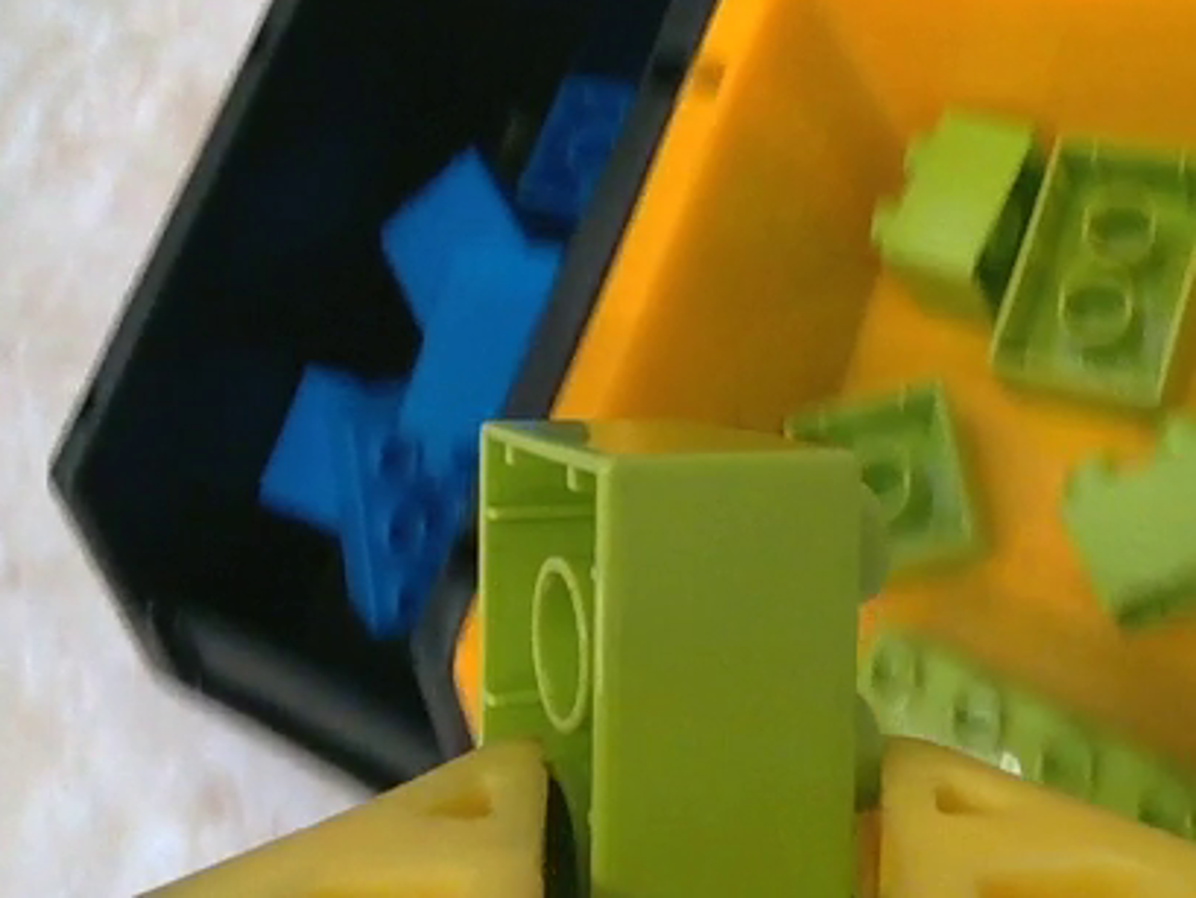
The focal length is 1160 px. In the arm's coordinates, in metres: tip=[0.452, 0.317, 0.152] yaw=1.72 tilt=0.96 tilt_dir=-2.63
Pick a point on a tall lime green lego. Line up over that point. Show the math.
Tall lime green lego: at (709, 715)
Where the gripper would land: (701, 806)
Offset right in the image ≈ 0.010 m
Offset up in the image ≈ 0.005 m
Image right, in the arm's axes = (cos(yaw), sin(yaw)) = (cos(1.72), sin(1.72)) = (-0.149, 0.989)
Image up, in the arm's axes = (-sin(yaw), cos(yaw)) = (-0.989, -0.149)
Move = offset right × image right + offset up × image up = 0.010 × (-0.149, 0.989) + 0.005 × (-0.989, -0.149) = (-0.006, 0.009) m
Goal = tip + move = (0.452, 0.317) + (-0.006, 0.009) = (0.446, 0.326) m
Distance to move = √((-0.006)² + 0.009²) = 0.011 m
Lined up to begin with (within 0.02 m)? 0.011 < 0.02, so yes
